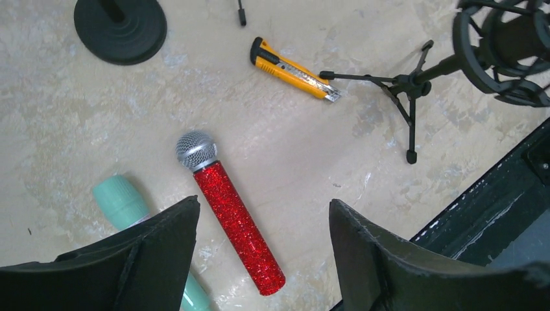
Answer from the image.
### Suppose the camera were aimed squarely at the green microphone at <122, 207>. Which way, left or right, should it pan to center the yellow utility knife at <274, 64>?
Right

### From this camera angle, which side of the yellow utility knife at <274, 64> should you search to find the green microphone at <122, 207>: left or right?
Left

